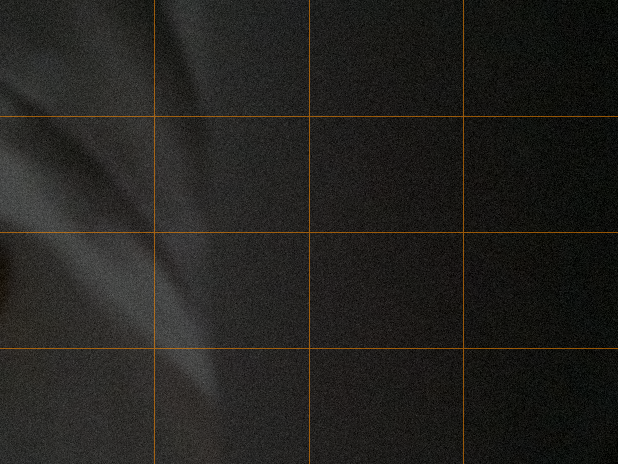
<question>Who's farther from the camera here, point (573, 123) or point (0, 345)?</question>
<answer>Point (0, 345).</answer>
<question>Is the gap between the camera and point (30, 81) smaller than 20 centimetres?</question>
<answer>Yes.</answer>
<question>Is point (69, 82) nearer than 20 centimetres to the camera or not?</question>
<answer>Yes.</answer>
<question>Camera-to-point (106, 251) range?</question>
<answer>10.3 centimetres.</answer>
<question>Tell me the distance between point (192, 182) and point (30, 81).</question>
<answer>2.8 centimetres.</answer>
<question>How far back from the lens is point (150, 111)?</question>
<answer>9.3 centimetres.</answer>
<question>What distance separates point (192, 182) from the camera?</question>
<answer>9.3 centimetres.</answer>
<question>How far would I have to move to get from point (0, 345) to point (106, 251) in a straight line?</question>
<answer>10.8 centimetres.</answer>
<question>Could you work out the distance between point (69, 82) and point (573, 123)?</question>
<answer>7.0 centimetres.</answer>
